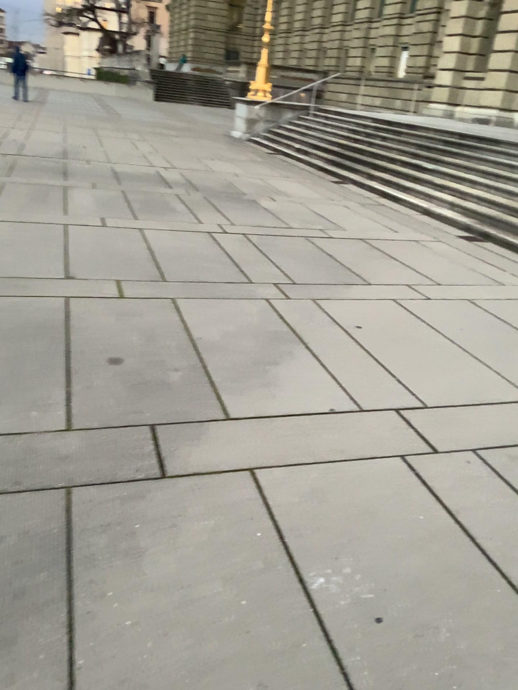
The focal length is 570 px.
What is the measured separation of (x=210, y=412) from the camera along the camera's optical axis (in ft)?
9.31

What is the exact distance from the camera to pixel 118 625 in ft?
5.50

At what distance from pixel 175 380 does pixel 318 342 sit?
1.13 metres

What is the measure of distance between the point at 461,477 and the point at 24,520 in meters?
1.83

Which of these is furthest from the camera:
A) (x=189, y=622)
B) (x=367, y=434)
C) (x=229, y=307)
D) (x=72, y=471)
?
(x=229, y=307)

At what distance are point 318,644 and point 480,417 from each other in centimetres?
181

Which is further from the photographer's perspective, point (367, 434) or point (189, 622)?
point (367, 434)

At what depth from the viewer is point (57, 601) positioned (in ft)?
5.65

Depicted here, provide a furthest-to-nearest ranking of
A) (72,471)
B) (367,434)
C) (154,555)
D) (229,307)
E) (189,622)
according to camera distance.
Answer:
1. (229,307)
2. (367,434)
3. (72,471)
4. (154,555)
5. (189,622)

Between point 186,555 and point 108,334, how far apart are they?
1.88 m

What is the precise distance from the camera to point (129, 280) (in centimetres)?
445

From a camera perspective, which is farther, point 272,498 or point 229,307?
point 229,307

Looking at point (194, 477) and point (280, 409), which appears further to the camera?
point (280, 409)

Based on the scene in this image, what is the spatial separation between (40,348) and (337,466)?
181cm

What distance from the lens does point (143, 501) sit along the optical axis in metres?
2.18

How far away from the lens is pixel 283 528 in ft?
7.00

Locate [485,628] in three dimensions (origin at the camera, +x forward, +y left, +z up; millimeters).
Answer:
(1830, -729, -931)

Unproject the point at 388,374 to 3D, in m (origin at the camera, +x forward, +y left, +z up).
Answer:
(3.48, -0.80, -0.23)

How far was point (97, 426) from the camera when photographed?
260 cm

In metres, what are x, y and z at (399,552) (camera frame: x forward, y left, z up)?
(2.09, -0.52, -0.79)

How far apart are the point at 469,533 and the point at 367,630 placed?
2.24 feet

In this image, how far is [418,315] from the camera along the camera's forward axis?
14.8 feet

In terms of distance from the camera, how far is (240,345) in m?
3.61
